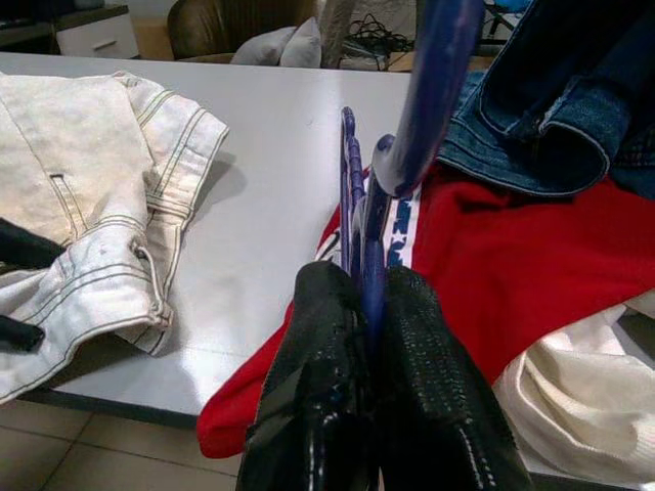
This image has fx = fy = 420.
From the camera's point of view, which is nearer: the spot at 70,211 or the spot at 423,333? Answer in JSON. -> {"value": "spot at 423,333"}
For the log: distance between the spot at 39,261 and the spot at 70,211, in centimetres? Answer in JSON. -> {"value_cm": 5.5}
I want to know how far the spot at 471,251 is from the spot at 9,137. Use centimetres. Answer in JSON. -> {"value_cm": 32.3}
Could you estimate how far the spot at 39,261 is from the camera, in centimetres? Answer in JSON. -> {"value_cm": 24.9}
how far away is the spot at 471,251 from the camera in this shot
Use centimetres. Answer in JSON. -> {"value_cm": 24.5}
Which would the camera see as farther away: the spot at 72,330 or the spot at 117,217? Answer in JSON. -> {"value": "spot at 117,217"}
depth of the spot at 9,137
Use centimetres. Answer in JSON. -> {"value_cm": 29.1}
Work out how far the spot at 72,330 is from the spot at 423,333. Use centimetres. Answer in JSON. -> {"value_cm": 21.0}
